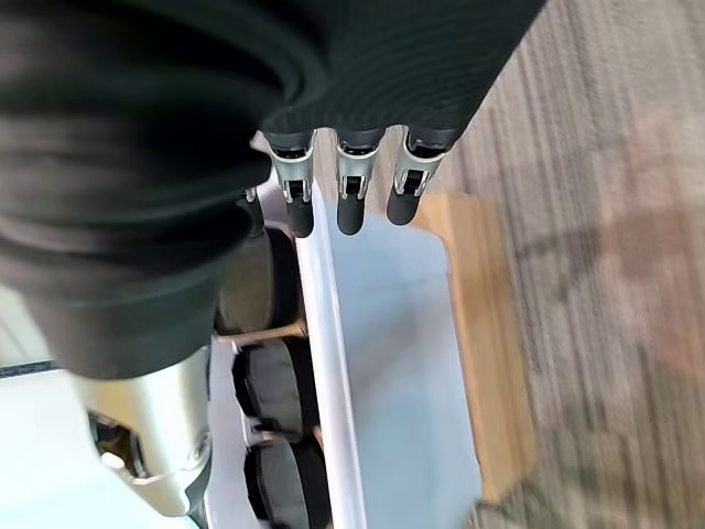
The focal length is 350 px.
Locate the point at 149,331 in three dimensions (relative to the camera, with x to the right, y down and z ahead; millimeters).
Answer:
(-33, 9, 62)

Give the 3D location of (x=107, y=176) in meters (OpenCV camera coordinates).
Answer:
(-0.031, -0.014, 0.048)

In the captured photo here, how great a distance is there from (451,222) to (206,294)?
0.381 metres

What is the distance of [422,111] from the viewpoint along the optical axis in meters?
0.086

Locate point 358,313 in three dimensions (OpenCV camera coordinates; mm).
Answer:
(18, 26, 283)

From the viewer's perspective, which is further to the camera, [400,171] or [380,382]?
[380,382]

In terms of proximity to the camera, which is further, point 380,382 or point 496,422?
point 496,422

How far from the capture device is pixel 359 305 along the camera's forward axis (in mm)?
286

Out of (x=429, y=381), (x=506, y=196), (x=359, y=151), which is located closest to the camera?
(x=359, y=151)

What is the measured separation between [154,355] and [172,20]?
0.054 metres

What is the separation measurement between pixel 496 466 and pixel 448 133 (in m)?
0.438

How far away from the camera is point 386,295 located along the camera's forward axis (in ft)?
1.029

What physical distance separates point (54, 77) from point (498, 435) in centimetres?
49.1

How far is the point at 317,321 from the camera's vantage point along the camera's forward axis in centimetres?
25.1

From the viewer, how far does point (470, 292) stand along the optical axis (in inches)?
16.27

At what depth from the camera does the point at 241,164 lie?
0.200 feet

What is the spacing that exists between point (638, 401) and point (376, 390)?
12.98 inches

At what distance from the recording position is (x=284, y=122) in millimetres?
88

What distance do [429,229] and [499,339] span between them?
0.174 metres

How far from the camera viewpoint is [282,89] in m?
0.062

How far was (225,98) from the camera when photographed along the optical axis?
0.053 metres

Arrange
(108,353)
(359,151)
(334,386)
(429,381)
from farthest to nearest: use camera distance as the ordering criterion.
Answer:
1. (429,381)
2. (334,386)
3. (359,151)
4. (108,353)

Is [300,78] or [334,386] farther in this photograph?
[334,386]
